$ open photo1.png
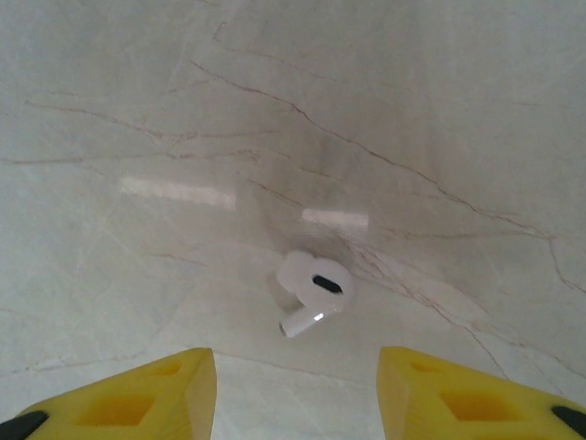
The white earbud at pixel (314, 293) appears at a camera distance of 0.112 meters.
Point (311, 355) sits 0.138 meters from the camera.
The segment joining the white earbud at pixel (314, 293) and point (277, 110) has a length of 0.051 meters.
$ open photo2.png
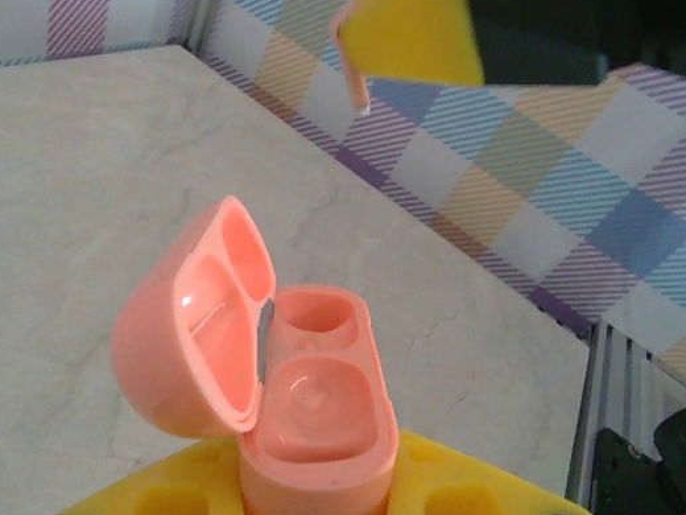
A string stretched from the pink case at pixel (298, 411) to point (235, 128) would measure 0.628 meters.
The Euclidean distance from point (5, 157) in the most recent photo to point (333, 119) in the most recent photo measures 0.456 meters.
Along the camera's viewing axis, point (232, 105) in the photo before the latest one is 0.102 meters out.
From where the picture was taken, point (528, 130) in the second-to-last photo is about 0.096 meters away.
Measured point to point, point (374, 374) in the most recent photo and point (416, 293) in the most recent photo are 0.500 meters apart.
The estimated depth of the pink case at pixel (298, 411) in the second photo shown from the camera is 0.074 meters.
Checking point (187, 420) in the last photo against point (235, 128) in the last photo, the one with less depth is point (187, 420) in the last photo.
